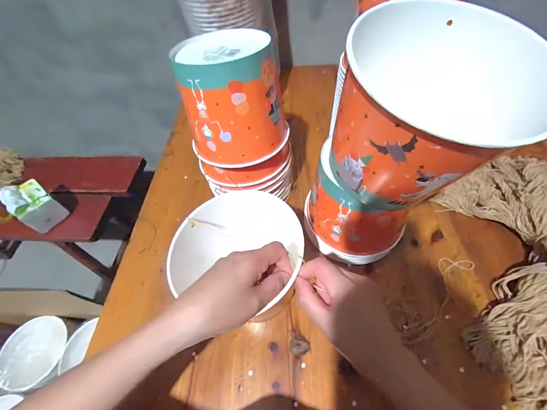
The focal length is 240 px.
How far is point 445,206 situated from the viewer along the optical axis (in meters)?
0.442

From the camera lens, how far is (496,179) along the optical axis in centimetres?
44.0

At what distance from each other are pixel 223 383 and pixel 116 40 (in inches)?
38.21

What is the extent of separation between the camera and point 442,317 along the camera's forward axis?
35.4cm

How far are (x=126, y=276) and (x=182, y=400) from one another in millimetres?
215

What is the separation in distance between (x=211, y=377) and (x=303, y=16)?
0.836m

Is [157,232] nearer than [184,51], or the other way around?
[184,51]

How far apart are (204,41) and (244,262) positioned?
311 millimetres

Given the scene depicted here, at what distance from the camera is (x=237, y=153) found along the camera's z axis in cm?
34.8

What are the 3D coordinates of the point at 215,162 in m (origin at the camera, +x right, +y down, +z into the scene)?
(-0.088, -0.065, 0.368)

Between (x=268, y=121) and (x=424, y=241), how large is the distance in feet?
1.101

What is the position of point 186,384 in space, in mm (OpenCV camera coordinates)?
(-123, 252, 338)

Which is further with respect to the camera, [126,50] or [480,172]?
[126,50]

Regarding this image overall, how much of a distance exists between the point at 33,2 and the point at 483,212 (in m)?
1.205

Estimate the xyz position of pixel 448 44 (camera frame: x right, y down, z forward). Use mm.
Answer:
(156, -144, 215)

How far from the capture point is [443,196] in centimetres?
44.3

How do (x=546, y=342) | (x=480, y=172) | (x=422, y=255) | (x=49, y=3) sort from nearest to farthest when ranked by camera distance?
1. (x=546, y=342)
2. (x=422, y=255)
3. (x=480, y=172)
4. (x=49, y=3)

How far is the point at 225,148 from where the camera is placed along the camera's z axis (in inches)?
13.53

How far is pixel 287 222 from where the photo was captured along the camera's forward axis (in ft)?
1.007

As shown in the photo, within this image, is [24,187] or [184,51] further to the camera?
[24,187]

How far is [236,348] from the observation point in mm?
359

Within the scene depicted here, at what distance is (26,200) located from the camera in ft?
2.298

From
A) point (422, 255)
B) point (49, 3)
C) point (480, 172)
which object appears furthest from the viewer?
point (49, 3)
